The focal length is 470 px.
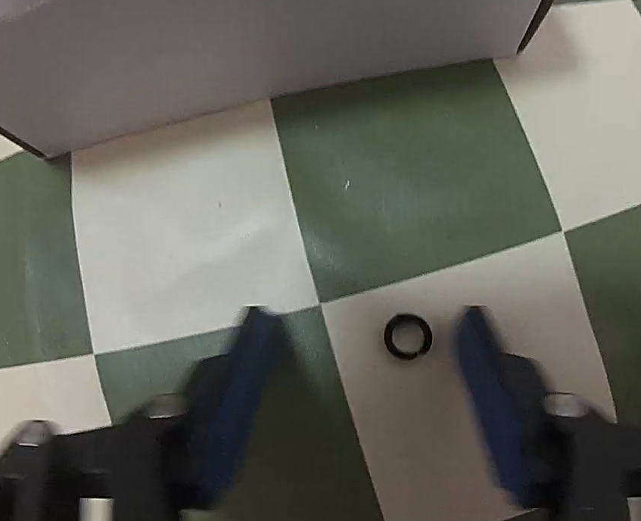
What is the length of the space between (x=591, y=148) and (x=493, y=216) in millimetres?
44

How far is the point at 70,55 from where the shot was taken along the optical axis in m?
0.098

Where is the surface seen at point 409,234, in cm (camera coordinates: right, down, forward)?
(2.6, -0.7, 13.4)

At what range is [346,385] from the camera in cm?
13.0

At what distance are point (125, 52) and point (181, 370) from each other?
3.61 inches

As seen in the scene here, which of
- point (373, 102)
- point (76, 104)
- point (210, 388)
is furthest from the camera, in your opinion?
point (373, 102)

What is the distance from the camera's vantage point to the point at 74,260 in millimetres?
144

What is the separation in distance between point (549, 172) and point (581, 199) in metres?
0.014

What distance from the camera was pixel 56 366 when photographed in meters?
0.139

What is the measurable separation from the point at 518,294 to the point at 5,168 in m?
0.191

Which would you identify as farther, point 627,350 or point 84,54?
point 627,350

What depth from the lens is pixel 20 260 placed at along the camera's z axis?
14.6cm

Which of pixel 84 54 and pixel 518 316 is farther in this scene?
pixel 518 316

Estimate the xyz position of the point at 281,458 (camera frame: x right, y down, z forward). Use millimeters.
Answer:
(-12, 59, 129)

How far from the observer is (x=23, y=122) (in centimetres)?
12.2

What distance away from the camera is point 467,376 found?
110 mm

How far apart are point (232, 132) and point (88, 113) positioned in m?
0.048

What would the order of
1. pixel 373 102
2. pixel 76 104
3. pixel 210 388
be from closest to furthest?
pixel 210 388, pixel 76 104, pixel 373 102

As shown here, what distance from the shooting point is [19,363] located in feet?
0.462

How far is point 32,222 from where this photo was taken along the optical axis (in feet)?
0.484

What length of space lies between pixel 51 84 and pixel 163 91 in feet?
0.113

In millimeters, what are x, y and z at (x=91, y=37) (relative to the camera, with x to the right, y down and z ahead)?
(-58, -52, 95)
